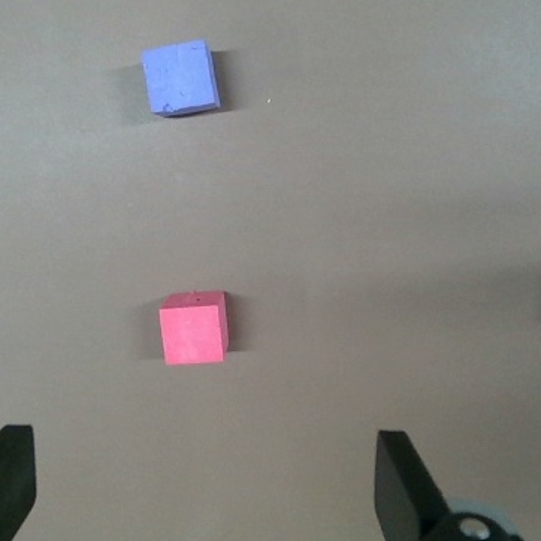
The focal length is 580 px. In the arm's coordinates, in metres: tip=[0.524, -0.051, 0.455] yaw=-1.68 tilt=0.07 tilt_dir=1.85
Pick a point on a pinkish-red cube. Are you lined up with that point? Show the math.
Pinkish-red cube: pixel (193, 331)
Spot straight below the gripper: (259, 253)
Gap right in the image ≈ -0.064 m
Gap up in the image ≈ -0.069 m
Image right, in the arm's axes = (cos(yaw), sin(yaw)) = (cos(-1.68), sin(-1.68)) = (-0.109, -0.994)
Image up, in the arm's axes = (-sin(yaw), cos(yaw)) = (0.994, -0.109)
Move = gap right * image right + gap up * image up = -0.064 * (-0.109, -0.994) + (-0.069) * (0.994, -0.109) = (-0.062, 0.071) m
Goal = tip + move = (0.524, -0.051) + (-0.062, 0.071) = (0.462, 0.020) m
Distance to move = sqrt((-0.062)^2 + 0.071^2) = 0.094 m
Lined up (within 0.02 m)? 0.094 >= 0.02, so no
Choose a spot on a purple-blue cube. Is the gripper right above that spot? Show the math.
Purple-blue cube: pixel (178, 79)
Spot straight below the gripper: (259, 253)
Gap right in the image ≈ -0.071 m
Gap up in the image ≈ 0.172 m
Image right, in the arm's axes = (cos(yaw), sin(yaw)) = (cos(-1.68), sin(-1.68)) = (-0.109, -0.994)
Image up, in the arm's axes = (-sin(yaw), cos(yaw)) = (0.994, -0.109)
Move = gap right * image right + gap up * image up = -0.071 * (-0.109, -0.994) + 0.172 * (0.994, -0.109) = (0.179, 0.052) m
Goal = tip + move = (0.524, -0.051) + (0.179, 0.052) = (0.703, 0.001) m
Distance to move = sqrt(0.179^2 + 0.052^2) = 0.186 m
Lined up (within 0.02 m)? 0.186 >= 0.02, so no
